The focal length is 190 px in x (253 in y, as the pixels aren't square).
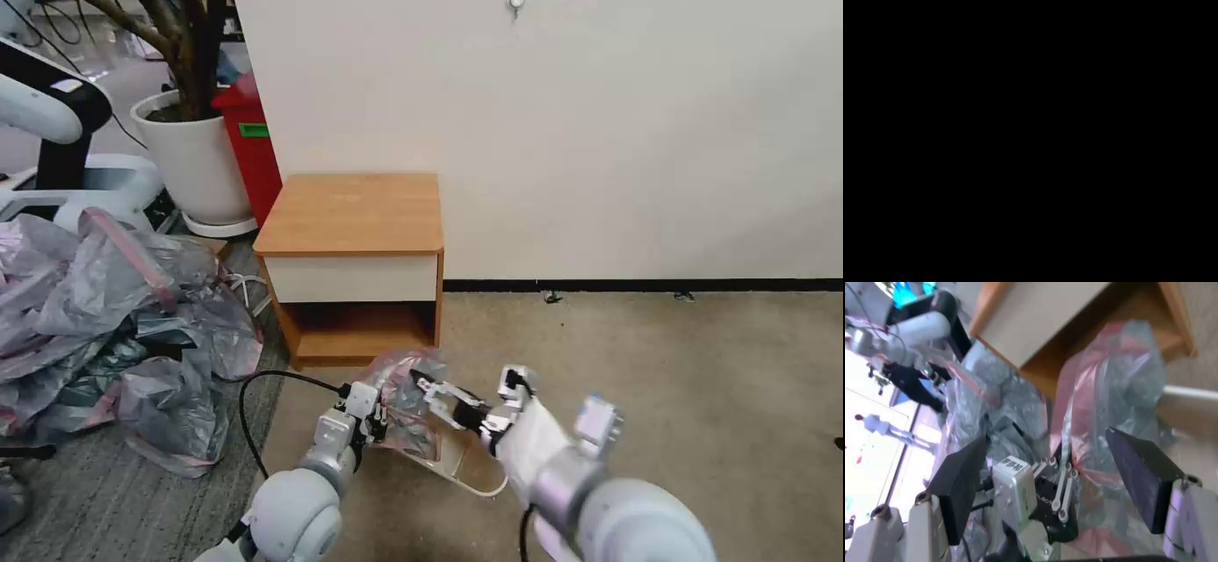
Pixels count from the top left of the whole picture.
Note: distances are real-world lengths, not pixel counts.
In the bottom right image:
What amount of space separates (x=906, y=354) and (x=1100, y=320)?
1357 mm

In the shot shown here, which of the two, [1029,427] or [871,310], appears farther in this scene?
[871,310]

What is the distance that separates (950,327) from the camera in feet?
4.47

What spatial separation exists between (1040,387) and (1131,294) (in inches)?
14.59

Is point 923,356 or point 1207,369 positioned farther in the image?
point 923,356

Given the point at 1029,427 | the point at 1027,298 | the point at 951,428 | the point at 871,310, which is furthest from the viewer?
the point at 871,310

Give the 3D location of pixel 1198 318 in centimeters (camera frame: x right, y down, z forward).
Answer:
(44.6, -21.2, 50.6)

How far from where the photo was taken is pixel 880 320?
1.34 meters

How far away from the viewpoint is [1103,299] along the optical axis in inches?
27.79

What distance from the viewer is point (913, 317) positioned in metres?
1.40

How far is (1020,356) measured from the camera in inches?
22.03

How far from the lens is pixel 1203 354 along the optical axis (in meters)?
0.47

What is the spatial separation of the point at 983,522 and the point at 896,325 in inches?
46.63

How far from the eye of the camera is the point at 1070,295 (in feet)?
1.37

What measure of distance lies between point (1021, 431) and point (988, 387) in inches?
8.54

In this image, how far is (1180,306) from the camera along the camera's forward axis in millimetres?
456

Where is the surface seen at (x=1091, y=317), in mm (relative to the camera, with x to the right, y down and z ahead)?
(231, -309, 732)
